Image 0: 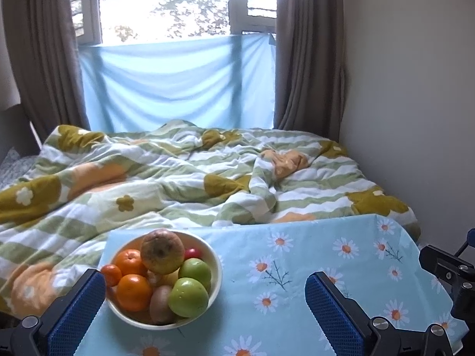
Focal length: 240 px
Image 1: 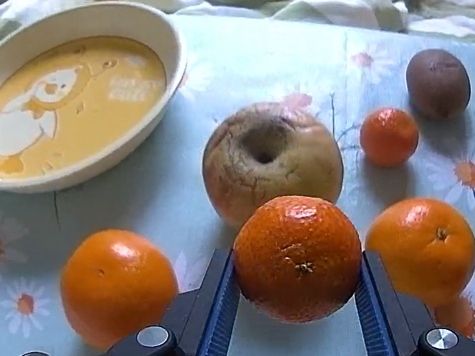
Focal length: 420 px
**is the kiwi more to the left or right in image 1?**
right

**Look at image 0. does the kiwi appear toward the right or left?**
left

